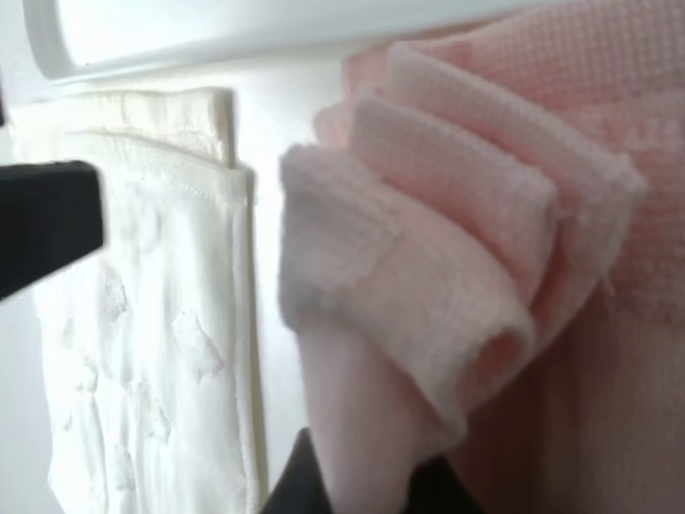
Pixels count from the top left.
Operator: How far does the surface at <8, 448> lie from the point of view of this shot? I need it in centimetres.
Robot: ~62.9 centimetres
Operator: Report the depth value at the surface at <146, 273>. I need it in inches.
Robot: ~12.6 inches
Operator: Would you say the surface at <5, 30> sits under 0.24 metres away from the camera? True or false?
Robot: False
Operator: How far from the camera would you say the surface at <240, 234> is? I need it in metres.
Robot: ~0.261 metres
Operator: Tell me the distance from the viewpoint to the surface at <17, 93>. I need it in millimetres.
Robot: ~443 millimetres
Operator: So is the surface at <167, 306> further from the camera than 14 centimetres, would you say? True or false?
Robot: True
